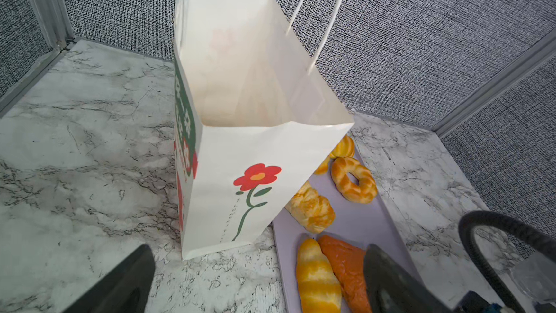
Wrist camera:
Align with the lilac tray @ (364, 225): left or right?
Right.
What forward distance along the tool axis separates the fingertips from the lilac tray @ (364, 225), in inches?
9.2in.
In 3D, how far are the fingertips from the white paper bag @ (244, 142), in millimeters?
56mm.
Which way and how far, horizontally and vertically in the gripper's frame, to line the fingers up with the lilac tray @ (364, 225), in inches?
Right 8.4in, then down 10.0in.
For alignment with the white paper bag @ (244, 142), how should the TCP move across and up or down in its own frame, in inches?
Left 0.2in, then up 1.0in.
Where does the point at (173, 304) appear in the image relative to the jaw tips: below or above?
Below.
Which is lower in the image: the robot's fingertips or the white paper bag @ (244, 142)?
The robot's fingertips.
